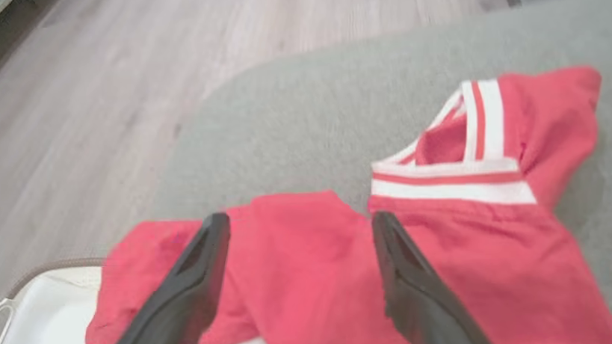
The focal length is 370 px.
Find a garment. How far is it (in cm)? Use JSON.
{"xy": [505, 153], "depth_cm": 15.3}
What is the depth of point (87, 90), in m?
1.09
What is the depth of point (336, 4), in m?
0.96
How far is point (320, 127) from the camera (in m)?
0.24
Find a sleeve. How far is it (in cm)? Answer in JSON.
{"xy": [552, 137], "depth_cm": 15.5}
